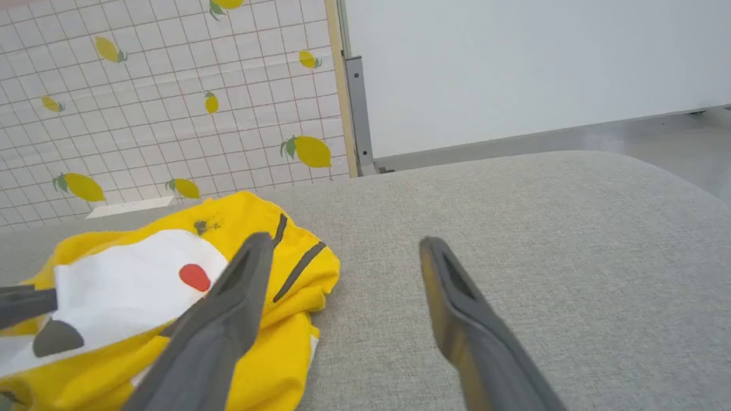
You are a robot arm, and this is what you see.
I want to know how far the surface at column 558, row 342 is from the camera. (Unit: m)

0.218 m

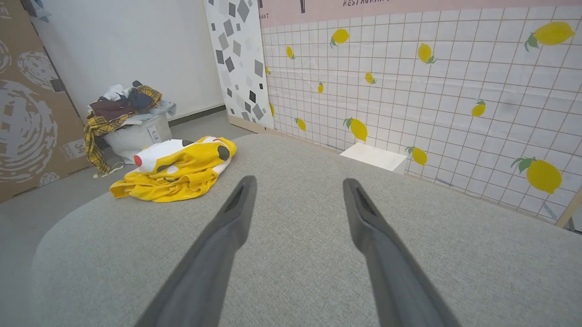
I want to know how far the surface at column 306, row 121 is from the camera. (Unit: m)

1.174 m

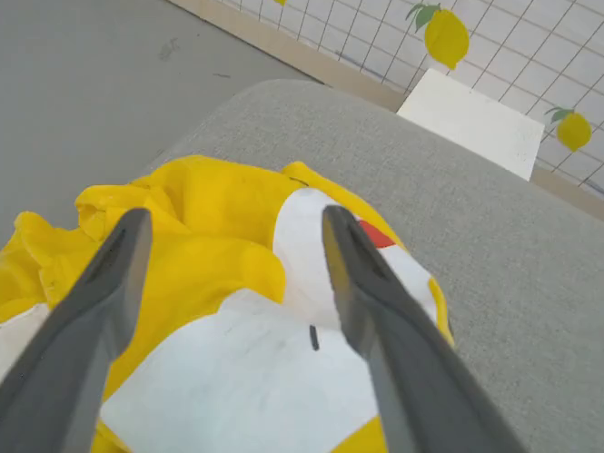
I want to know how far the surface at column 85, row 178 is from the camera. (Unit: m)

0.701 m

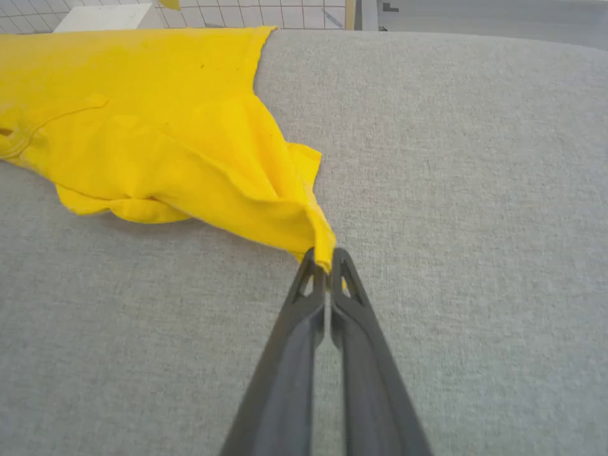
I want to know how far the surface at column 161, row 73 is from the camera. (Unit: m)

0.229 m

